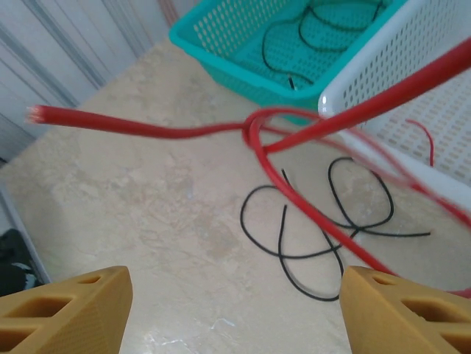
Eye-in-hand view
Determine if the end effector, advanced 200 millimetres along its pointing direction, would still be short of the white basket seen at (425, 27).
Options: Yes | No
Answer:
Yes
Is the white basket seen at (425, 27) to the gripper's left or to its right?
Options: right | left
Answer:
right
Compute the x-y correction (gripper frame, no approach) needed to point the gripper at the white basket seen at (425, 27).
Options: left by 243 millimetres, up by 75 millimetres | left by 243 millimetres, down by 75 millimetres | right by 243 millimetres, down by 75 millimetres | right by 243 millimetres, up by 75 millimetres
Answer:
right by 243 millimetres, up by 75 millimetres
